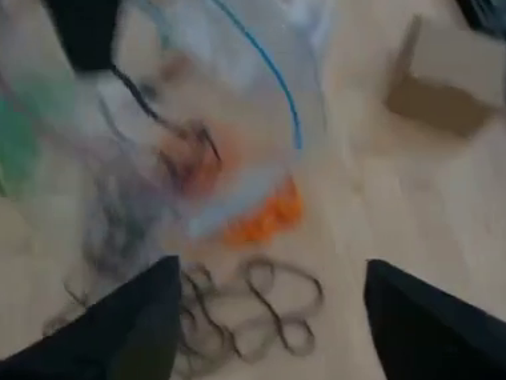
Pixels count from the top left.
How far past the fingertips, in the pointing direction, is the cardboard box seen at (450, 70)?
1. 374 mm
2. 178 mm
1
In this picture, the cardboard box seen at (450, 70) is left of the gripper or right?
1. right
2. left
1
